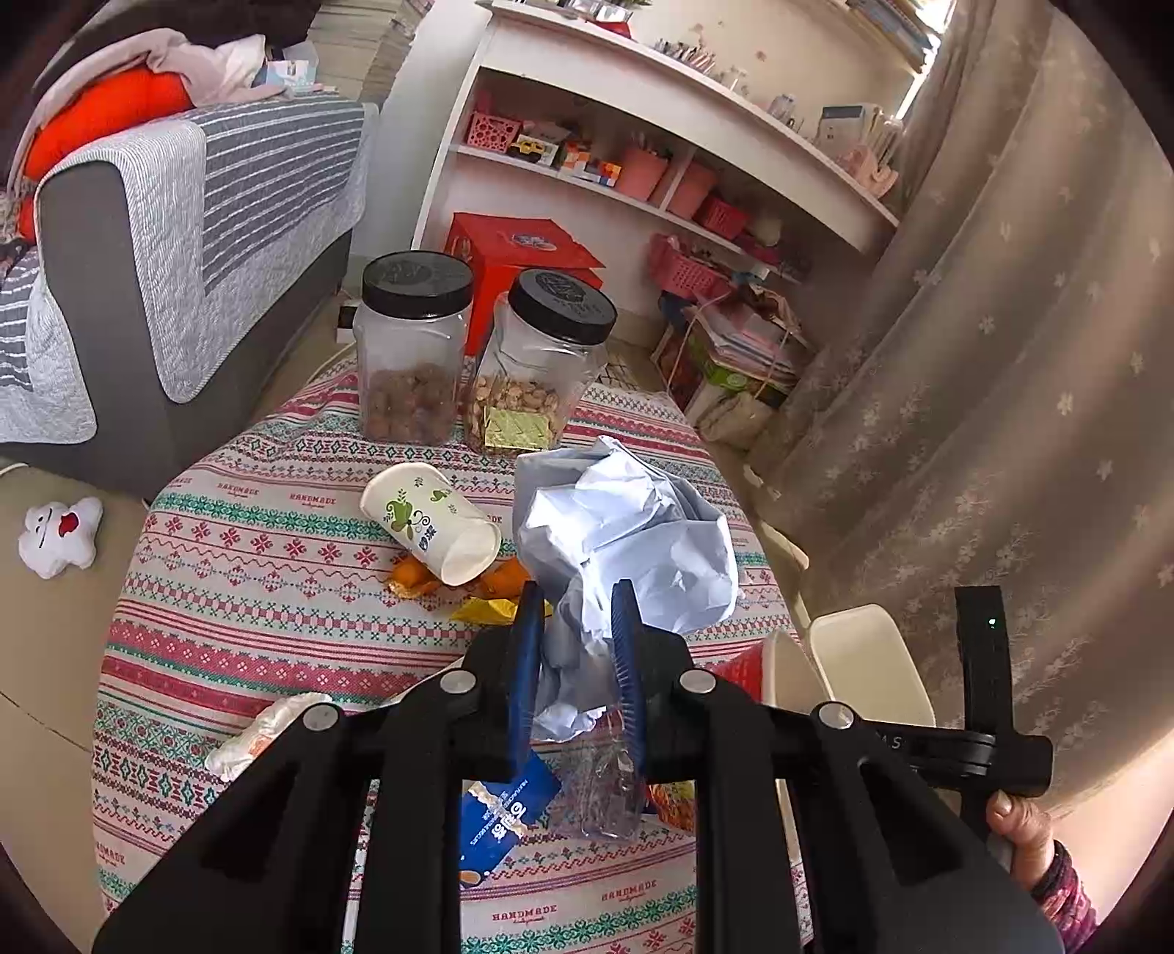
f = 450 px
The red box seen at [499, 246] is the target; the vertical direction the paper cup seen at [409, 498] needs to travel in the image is up.
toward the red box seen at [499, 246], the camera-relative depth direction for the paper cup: farther
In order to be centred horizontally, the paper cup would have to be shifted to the right.
